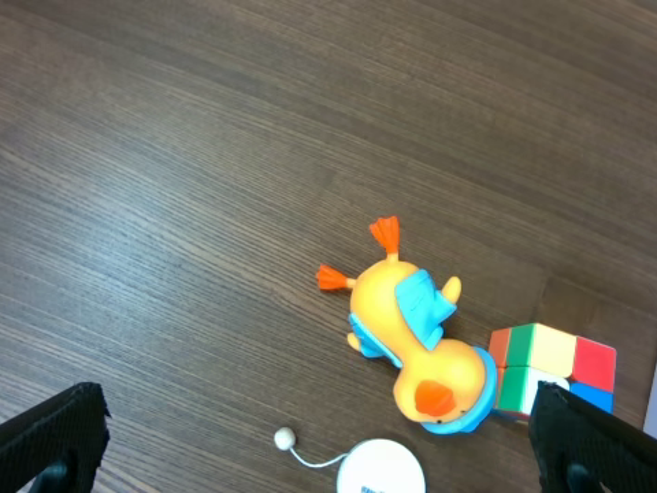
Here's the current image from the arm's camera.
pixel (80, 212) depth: 27.7 cm
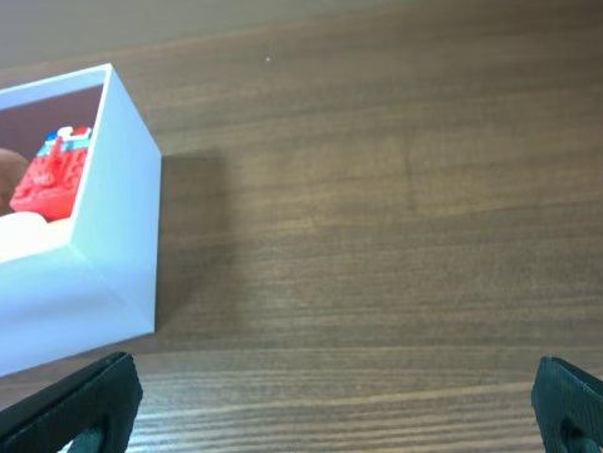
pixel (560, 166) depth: 29.3 cm
